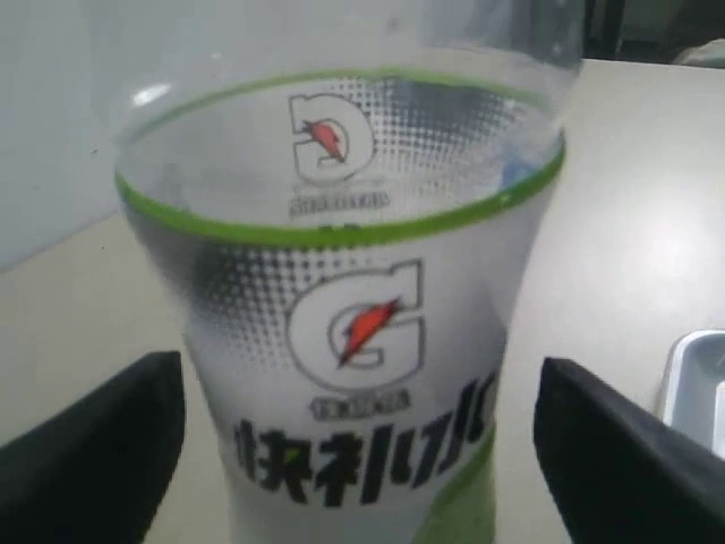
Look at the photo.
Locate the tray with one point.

<696, 380>

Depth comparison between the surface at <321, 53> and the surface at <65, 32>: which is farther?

The surface at <321, 53>.

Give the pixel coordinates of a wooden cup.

I don't see a wooden cup.

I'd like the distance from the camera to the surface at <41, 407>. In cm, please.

22.1 cm.

